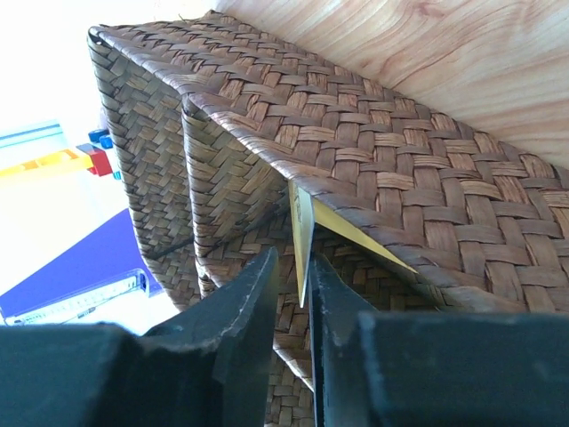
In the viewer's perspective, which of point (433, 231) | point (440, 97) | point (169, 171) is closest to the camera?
point (433, 231)

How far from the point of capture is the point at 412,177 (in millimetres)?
114

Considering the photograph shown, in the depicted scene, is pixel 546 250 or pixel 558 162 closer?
pixel 546 250

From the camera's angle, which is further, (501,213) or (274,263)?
(274,263)

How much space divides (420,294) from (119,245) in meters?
0.358

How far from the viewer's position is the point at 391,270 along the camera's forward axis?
208mm

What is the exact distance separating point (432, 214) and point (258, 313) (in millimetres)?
55

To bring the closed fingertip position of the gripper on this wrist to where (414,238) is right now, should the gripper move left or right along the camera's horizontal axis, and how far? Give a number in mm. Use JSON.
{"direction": "right", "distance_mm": 29}

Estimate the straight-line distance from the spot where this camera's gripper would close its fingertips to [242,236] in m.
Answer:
0.078

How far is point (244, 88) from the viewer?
0.151 meters

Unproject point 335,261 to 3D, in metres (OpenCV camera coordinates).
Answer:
(0.029, 0.027, 0.213)

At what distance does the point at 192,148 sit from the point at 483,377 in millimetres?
151

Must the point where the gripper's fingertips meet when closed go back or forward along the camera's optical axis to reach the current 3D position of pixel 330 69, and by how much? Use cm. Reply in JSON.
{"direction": "forward", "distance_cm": 2.4}

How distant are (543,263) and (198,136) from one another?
0.132 meters

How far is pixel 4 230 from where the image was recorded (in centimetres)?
90.1

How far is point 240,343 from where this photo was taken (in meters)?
0.083

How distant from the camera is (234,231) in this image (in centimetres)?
21.7

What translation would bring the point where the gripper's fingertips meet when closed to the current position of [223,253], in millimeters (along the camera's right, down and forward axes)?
(-36, 5, 63)

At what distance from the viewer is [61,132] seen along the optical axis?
0.966 metres

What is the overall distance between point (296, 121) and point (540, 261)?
0.087 m

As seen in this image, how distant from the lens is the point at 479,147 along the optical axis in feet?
0.419

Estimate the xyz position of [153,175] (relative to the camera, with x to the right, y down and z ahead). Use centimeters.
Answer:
(-9.7, -2.8, 29.0)

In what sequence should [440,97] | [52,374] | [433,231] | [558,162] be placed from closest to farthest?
[52,374] → [433,231] → [558,162] → [440,97]

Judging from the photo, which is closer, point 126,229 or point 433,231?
point 433,231

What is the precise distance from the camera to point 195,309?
91mm

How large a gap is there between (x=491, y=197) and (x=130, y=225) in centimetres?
42.5

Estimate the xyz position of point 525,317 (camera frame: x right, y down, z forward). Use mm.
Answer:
(22, 9, 33)
